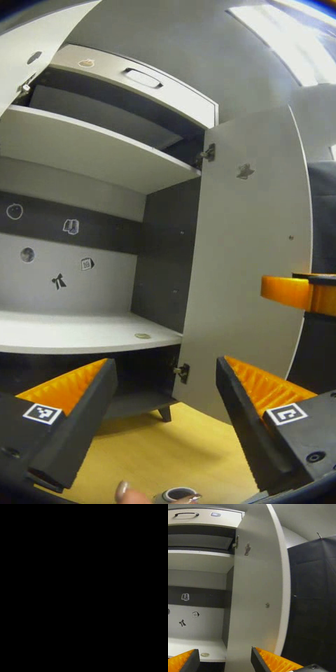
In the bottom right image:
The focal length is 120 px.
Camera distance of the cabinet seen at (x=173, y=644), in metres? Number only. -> 0.378
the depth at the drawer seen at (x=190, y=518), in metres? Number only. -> 0.377
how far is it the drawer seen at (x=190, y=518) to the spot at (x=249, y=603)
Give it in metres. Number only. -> 0.509
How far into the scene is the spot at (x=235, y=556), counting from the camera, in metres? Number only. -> 0.413
